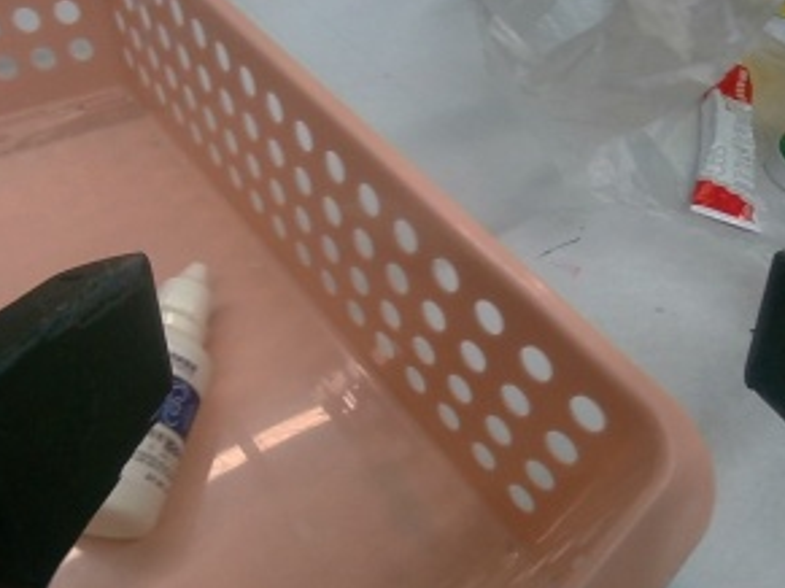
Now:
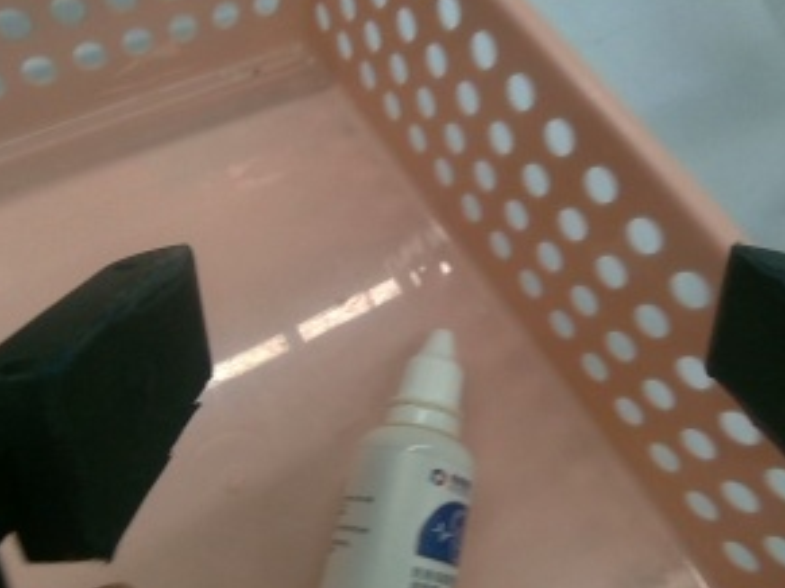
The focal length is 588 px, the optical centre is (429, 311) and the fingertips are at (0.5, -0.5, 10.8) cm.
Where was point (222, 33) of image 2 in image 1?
[43, 74]
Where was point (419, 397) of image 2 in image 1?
[170, 304]
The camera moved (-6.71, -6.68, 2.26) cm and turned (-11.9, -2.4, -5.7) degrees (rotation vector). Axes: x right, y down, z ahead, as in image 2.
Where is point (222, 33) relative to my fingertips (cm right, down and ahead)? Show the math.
Same point in image 1: (43, 74)
Lens distortion: small
Corrected for the turn = (43, 74) rotated by (11.9, 2.4, 5.7) degrees = (67, -116)
Shift in x = 67 − 222 = -155 px
Pixels from centre = 67 − 429 = -362 px
Depth = (focal length × move right − pixels from centre × move ahead) / shift = (588 × (-6.71) − (-362) × 2.26) / (-155) = (-3945.48 − (-818.12)) / (-155) = -3127.36 / (-155) = 20.2 cm
Right of the camera = (x − centre x) × depth / focal length = (222 − 429) × 20.2 / 588 = -7.1 cm
Down from the camera = (y − centre y) × depth / focal length = (33 − 311) × 20.2 / 588 = -9.6 cm
From the fingertips = (right, down, depth) − fingertips = (-7.1, -9.6, 20.2) − (0.5, -0.5, 10.8) = (-7.6, -9.1, 9.4) cm
Between the fingers? no
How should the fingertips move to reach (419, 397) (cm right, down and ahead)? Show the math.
Same point in image 1: (170, 304)
Lens distortion: small
Corrected for the turn = (170, 304) rotated by (11.9, 2.4, 5.7) degrees = (200, 156)
Shift in y = 156 − 397 = -241 px
Pixels from centre = 156 − 311 = -155 px
Depth = (focal length × move down − pixels from centre × move ahead) / shift = (588 × (-6.68) − (-155) × 2.26) / (-241) = (-3927.84 − (-350.3)) / (-241) = -3577.54 / (-241) = 14.8 cm
Right of the camera = (x − centre x) × depth / focal length = (419 − 429) × 14.8 / 588 = -0.3 cm
Down from the camera = (y − centre y) × depth / focal length = (397 − 311) × 14.8 / 588 = 2.2 cm
From the fingertips = (right, down, depth) − fingertips = (-0.3, 2.2, 14.8) − (0.5, -0.5, 10.8) = (-0.8, 2.7, 4.0) cm
Between the fingers? no
